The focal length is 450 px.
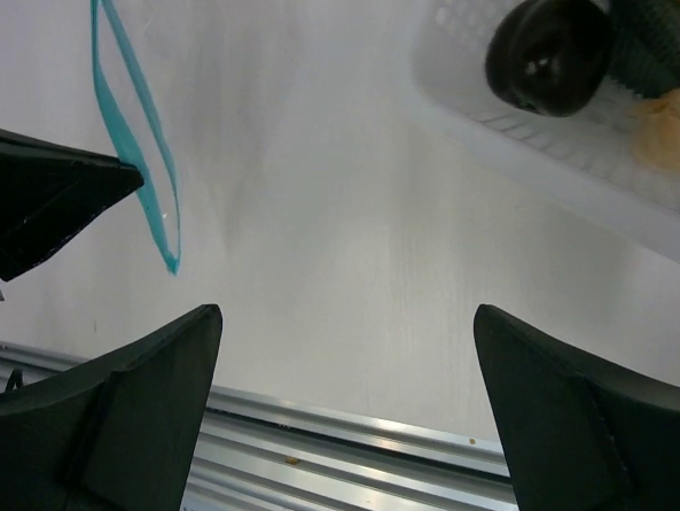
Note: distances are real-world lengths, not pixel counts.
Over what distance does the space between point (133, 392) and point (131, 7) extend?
47.4 cm

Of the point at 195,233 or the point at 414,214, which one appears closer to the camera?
the point at 414,214

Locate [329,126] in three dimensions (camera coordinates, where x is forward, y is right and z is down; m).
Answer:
(0.358, -0.008, -0.102)

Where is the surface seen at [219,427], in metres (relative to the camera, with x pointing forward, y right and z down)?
(0.450, -0.120, 0.172)

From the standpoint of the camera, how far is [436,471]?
0.353 m

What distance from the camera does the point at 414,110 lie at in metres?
0.222

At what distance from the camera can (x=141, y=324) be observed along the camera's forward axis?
48.7 cm

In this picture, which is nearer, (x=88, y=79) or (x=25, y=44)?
(x=88, y=79)

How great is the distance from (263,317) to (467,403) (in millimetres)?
190

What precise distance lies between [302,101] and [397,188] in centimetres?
11.0

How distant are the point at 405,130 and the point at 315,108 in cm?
7.9

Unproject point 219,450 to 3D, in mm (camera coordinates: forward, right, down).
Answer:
(453, -121, 197)

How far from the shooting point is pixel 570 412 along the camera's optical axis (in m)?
0.084

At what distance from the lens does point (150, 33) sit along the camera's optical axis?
17.16 inches

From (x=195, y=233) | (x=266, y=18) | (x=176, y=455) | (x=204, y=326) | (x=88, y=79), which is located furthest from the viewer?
(x=88, y=79)

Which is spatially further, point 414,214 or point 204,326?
point 414,214

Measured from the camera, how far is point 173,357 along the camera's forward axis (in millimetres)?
112

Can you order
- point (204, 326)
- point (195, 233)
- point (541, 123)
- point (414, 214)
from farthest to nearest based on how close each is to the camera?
point (195, 233) > point (414, 214) > point (541, 123) > point (204, 326)

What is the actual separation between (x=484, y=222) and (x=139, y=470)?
0.268 meters

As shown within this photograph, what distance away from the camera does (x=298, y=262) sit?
385mm

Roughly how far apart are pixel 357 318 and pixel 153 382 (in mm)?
271

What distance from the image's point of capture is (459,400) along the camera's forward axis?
33.3 cm

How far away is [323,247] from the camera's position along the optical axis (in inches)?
14.65
